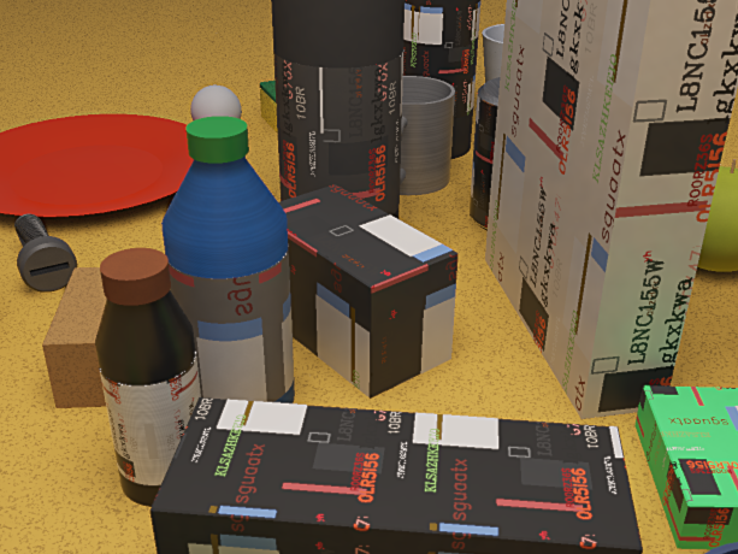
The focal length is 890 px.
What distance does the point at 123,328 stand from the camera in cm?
40.4

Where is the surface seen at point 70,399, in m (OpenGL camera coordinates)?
(-0.171, -0.070, -0.515)

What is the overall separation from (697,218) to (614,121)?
7.0cm

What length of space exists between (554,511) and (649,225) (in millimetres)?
167

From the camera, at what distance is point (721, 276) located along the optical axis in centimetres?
65.4

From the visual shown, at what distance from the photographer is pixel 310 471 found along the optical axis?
37.7cm

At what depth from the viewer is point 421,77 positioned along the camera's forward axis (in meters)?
0.789

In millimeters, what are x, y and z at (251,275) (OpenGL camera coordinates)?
(-60, 1, -453)

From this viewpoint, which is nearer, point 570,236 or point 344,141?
point 570,236

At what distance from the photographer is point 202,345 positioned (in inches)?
18.59

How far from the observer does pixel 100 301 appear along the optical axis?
532 mm

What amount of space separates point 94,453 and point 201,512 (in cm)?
15.3

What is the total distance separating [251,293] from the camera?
1.502 feet

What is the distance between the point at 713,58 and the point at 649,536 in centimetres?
23.1

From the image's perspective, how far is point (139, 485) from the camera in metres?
0.445
